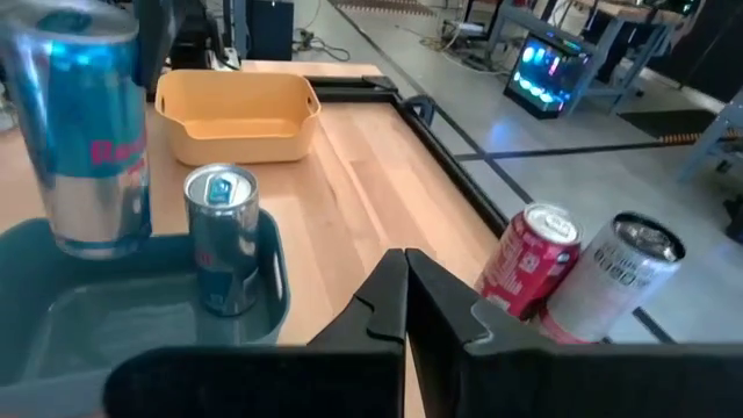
**From the viewpoint of someone standing in front of the camera but facing away from the lens, on which side, right or left, does the blue-topped can located at (x=67, y=38) sit relative to the silver can located at (x=221, y=187)?**
left

**Would an on-camera flash light the blue-topped can located at (x=67, y=38) more strongly than the silver can located at (x=221, y=187)?**
yes

**With pixel rows counted downward from the top edge, which has the smaller row number, the blue-topped can located at (x=67, y=38) or the silver can located at (x=221, y=187)?**
the blue-topped can

**If the gripper sweeps from the far left of the camera view to the far right, does it pass the silver can located at (x=221, y=187) after or before passing its current position?**
before

